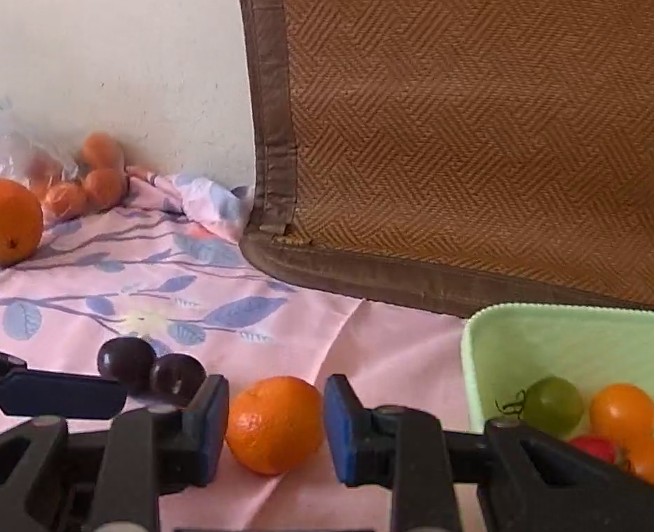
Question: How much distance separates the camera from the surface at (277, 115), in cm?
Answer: around 40.1 cm

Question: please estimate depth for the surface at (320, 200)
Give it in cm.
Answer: around 41.5 cm

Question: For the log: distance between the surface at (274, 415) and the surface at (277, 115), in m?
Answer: around 0.276 m

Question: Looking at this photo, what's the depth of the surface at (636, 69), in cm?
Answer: around 29.2 cm

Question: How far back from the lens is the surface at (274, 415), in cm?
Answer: around 18.9 cm

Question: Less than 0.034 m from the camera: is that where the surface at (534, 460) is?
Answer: no

